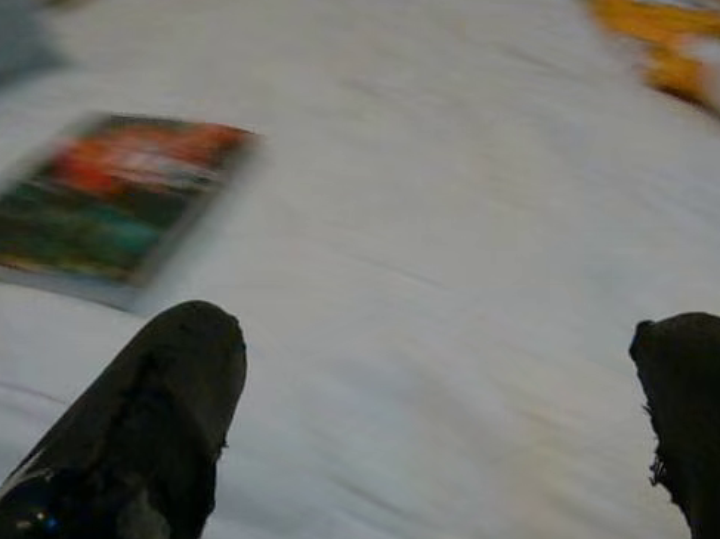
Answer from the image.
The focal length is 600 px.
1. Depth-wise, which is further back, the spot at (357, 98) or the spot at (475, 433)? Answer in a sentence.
From the camera's viewpoint, the farther of the spot at (357, 98) and the spot at (475, 433) is the spot at (357, 98).
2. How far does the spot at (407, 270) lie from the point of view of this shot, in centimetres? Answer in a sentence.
The spot at (407, 270) sits 39.8 centimeters from the camera.
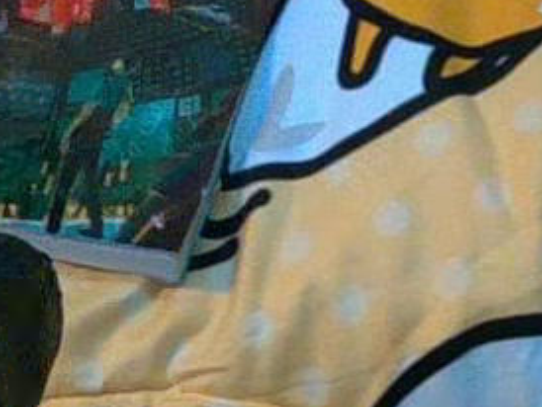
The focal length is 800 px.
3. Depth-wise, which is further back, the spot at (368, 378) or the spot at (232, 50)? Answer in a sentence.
From the camera's viewpoint, the farther of the spot at (368, 378) and the spot at (232, 50) is the spot at (232, 50).
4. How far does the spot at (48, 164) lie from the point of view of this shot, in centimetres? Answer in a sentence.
The spot at (48, 164) sits 27.6 centimeters from the camera.
